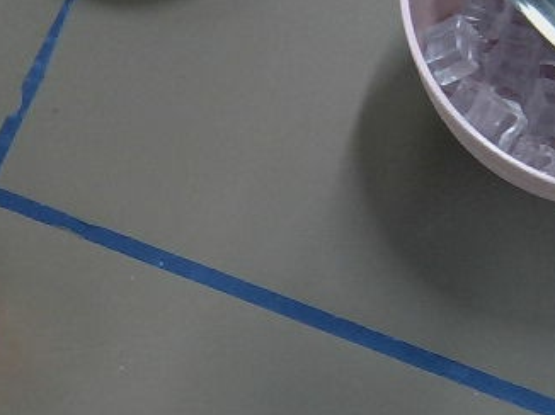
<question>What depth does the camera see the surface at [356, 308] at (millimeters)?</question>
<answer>406 mm</answer>
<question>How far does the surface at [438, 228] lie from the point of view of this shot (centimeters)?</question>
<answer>41.3 cm</answer>
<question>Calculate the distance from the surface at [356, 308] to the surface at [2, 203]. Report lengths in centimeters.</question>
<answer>20.5 cm</answer>
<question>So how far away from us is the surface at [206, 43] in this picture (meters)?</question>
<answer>0.460 m</answer>
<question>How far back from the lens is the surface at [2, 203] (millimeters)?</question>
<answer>450 mm</answer>
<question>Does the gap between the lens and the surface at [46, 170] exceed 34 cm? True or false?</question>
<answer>true</answer>
